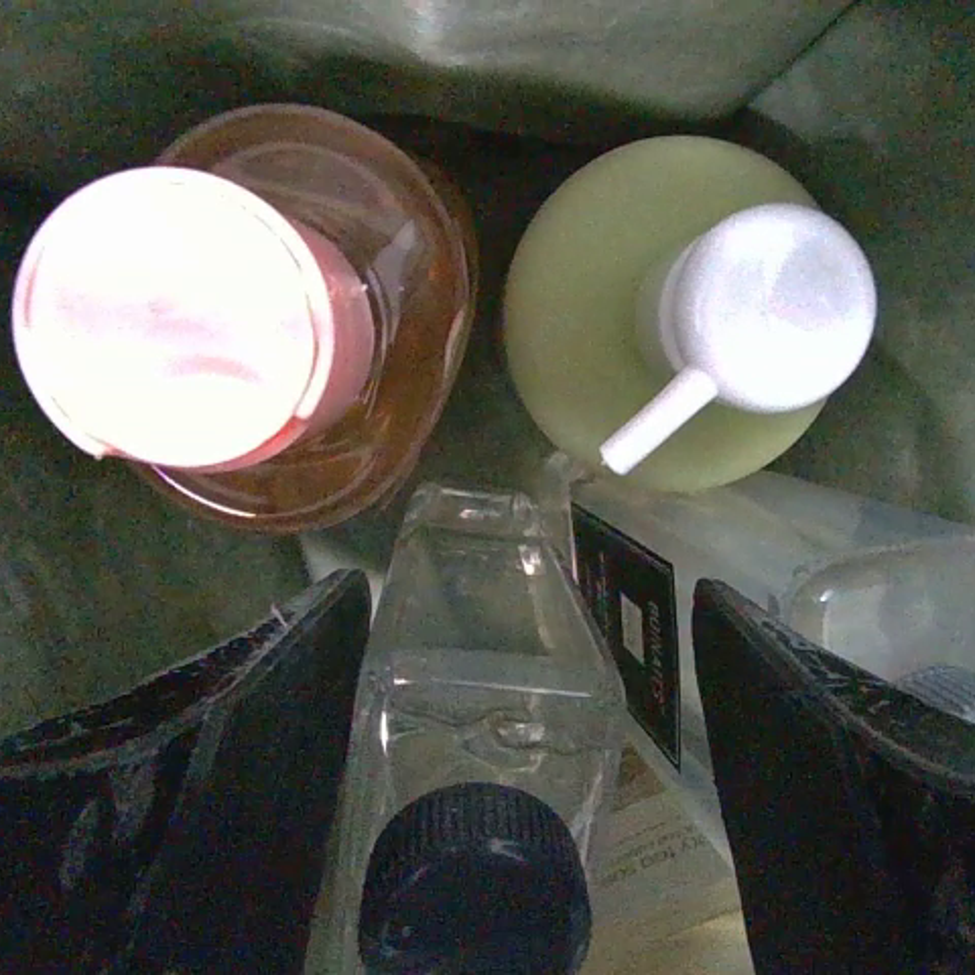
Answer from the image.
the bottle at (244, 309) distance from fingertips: 0.087 m.
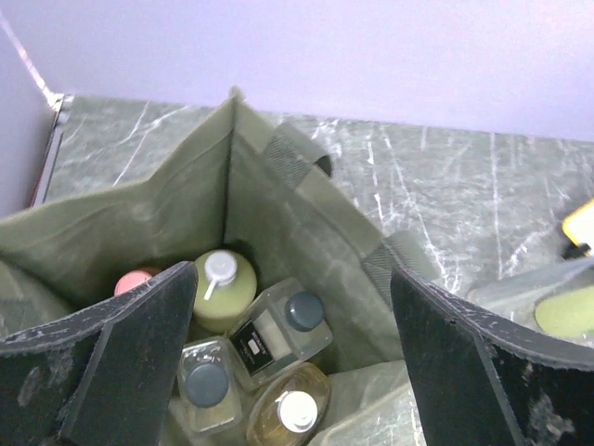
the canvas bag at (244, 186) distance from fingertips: 0.205 m.
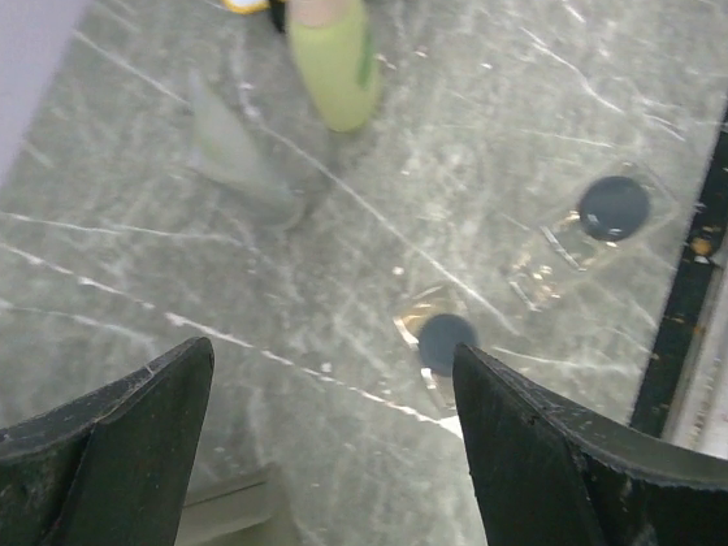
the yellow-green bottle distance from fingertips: 0.326 m.
